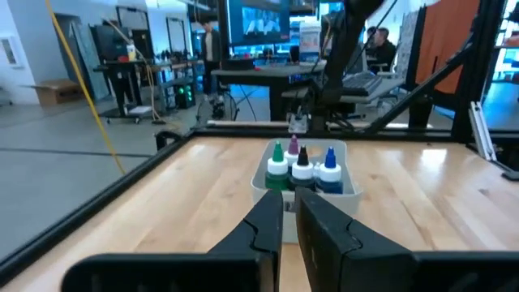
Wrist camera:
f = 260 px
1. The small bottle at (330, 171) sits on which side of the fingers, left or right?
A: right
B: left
A
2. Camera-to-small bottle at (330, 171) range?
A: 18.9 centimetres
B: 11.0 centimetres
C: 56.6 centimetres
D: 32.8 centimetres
D
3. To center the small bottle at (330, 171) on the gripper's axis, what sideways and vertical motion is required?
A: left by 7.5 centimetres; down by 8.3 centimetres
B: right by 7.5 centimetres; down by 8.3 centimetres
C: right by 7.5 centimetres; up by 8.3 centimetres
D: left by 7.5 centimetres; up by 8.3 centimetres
B
